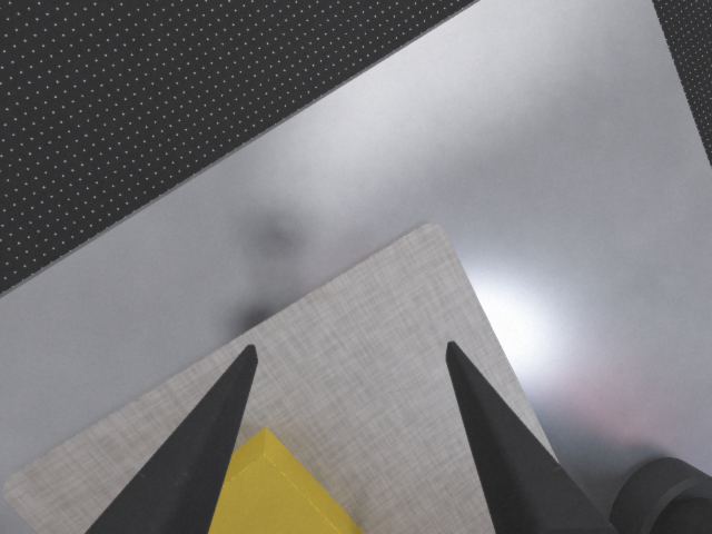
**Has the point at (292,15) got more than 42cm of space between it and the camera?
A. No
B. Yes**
B.

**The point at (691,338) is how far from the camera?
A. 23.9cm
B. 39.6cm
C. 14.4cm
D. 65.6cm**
A.

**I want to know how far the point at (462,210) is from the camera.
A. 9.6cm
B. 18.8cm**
B.

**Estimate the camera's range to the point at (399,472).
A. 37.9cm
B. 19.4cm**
B.

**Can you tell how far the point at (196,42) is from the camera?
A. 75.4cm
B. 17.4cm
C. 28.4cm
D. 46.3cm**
A.

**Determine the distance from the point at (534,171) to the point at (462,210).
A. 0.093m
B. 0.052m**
B.

